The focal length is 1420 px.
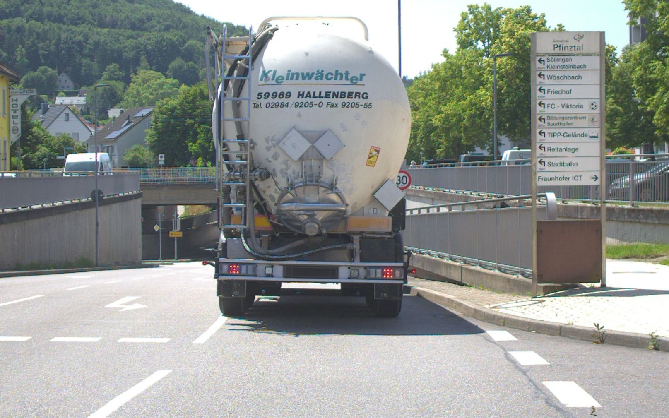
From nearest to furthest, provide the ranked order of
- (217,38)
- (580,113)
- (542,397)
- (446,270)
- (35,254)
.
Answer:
(542,397)
(217,38)
(580,113)
(446,270)
(35,254)

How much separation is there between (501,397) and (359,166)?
697cm

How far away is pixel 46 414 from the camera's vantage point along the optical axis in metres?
9.46

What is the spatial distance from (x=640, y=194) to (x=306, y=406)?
26863mm

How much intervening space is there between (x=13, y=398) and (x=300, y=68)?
7.72 m

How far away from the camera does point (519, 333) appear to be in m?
16.9

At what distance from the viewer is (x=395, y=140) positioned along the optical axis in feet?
56.6

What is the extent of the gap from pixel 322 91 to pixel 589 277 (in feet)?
17.4

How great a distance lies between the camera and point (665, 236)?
112ft

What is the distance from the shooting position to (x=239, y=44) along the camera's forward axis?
1786 cm

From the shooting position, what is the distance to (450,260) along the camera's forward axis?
1327 inches

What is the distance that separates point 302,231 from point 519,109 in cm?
3855

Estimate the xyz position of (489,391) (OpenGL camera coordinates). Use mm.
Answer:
(1169, -1367, -10721)

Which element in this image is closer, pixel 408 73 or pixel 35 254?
pixel 408 73

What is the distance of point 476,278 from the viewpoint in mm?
29065

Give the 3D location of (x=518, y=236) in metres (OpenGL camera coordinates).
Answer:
(3.17, -0.48, -24.49)

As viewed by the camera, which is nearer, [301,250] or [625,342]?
[625,342]

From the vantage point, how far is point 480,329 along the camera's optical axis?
58.5 ft

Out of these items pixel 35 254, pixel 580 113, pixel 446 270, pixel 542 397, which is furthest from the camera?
pixel 35 254

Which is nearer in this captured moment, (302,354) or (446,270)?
(302,354)

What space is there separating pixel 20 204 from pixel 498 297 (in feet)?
86.1

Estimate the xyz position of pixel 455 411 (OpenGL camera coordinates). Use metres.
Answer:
(0.82, -1.36, -9.62)

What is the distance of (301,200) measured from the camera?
17.0 meters
